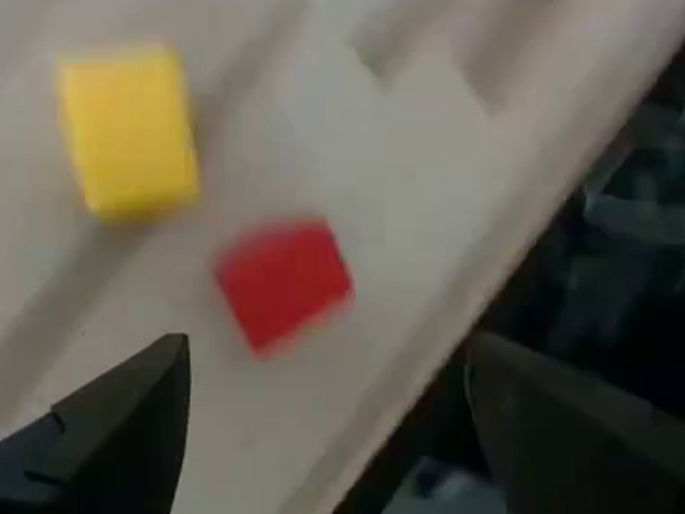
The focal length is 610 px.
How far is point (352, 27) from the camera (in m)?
0.195
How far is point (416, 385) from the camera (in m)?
0.244
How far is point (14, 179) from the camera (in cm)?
16.3
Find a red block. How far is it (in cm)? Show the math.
Pixel: (285, 283)
Endpoints: (231, 306), (337, 253)
Size in pixels = sqrt((337 - 231)^2 + (306 - 253)^2) = 119 px
Real size: about 3.7 cm
Depth = focal length * real size / size in pixels = 610 * 3.7 / 119 = 19.0 cm
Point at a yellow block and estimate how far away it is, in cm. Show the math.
Pixel: (127, 128)
Endpoints: (67, 145), (191, 123)
Size in pixels = sqrt((191 - 67)^2 + (145 - 123)^2) = 126 px
Real size: about 3.1 cm
Depth = focal length * real size / size in pixels = 610 * 3.1 / 126 = 15.0 cm
